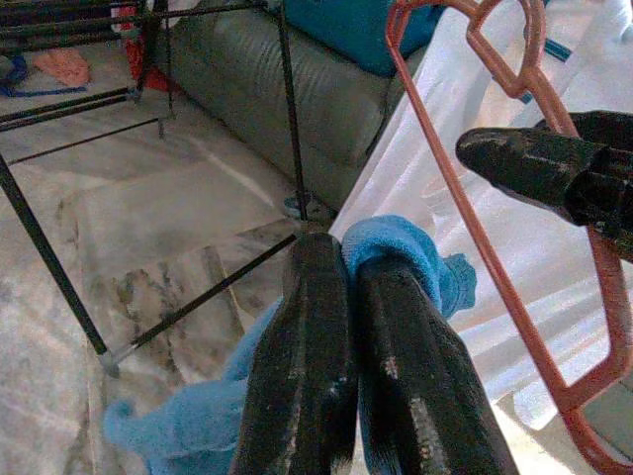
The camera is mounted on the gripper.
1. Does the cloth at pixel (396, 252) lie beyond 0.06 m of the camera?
Yep.
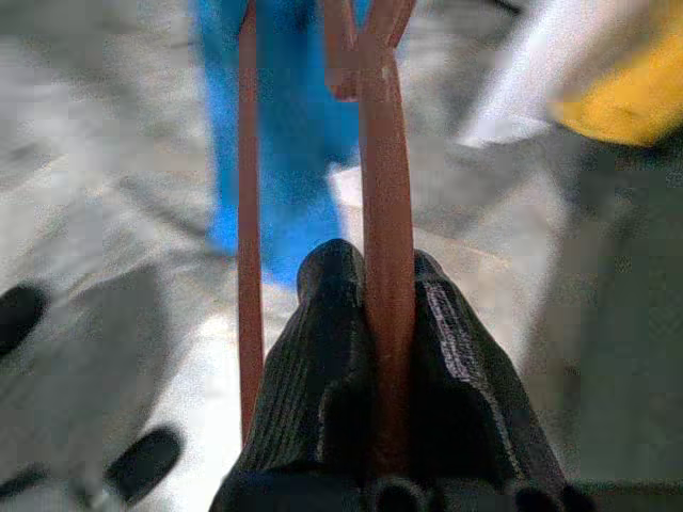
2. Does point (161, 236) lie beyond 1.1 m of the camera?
Nope.
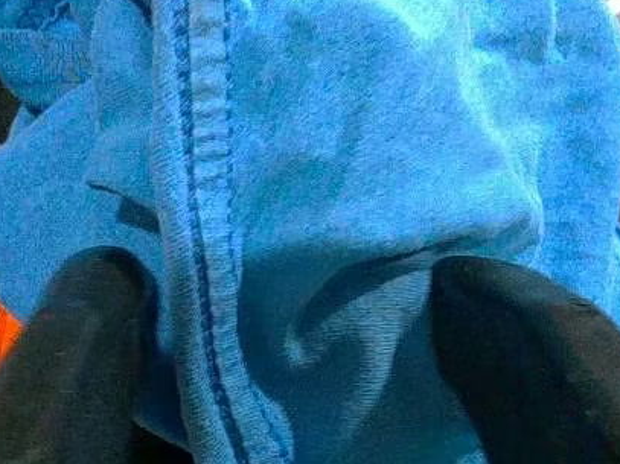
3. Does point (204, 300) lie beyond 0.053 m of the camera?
Yep.
